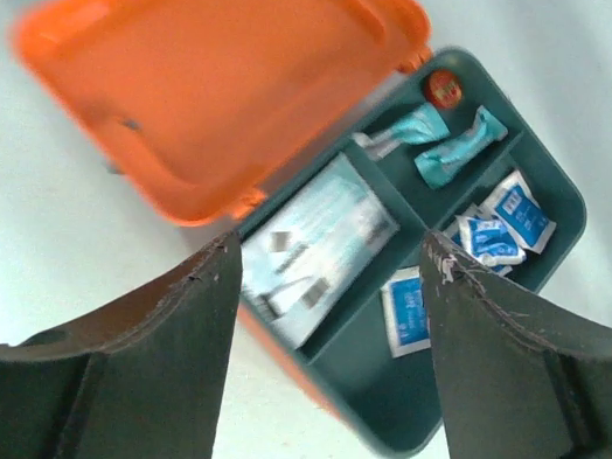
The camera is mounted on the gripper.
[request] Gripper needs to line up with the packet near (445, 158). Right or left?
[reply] Right
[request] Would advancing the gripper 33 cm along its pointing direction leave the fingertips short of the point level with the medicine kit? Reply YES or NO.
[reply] NO
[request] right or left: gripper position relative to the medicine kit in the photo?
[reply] Right
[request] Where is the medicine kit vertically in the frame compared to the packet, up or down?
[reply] Up
